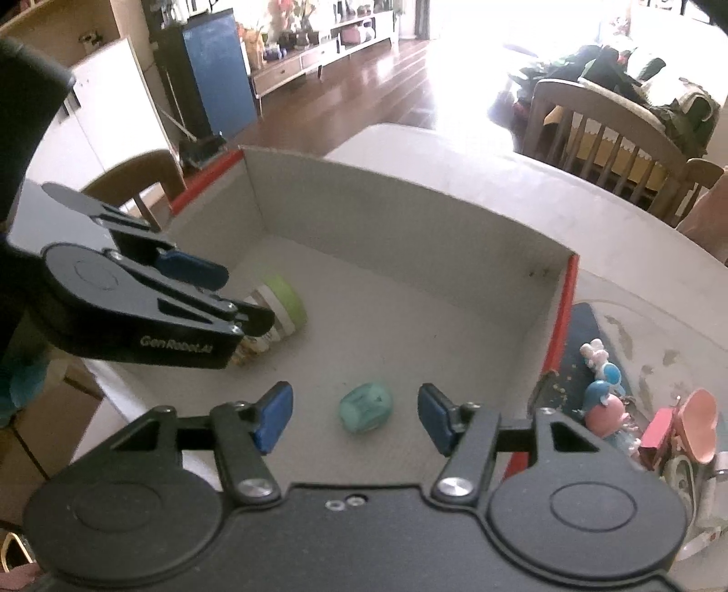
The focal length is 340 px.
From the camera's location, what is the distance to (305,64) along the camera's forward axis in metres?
2.13

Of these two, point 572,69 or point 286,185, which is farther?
point 572,69

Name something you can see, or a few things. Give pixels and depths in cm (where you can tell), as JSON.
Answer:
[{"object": "small teal rounded toy", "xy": [366, 408], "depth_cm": 22.5}, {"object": "jar", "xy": [282, 305]}, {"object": "box floor", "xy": [455, 328], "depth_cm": 27.9}]

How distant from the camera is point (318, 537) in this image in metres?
0.05

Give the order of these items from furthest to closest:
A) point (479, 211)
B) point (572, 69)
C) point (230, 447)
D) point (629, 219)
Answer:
1. point (572, 69)
2. point (629, 219)
3. point (479, 211)
4. point (230, 447)

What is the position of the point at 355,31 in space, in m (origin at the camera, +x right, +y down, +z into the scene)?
(-0.018, -2.725, 2.471)

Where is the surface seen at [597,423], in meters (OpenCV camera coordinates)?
(0.190, 0.087, 0.209)

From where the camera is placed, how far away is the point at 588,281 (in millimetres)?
298

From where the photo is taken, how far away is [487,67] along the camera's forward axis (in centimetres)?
241.4

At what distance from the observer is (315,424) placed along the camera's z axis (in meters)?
0.24

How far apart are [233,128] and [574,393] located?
2.29 metres

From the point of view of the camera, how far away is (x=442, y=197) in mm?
227

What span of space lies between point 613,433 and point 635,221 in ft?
1.04

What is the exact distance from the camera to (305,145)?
5.958 feet

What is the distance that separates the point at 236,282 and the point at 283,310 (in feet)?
0.30

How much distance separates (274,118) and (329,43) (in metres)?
1.00

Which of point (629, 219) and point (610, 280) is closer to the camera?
point (610, 280)

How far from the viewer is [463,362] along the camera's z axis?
26.2 cm
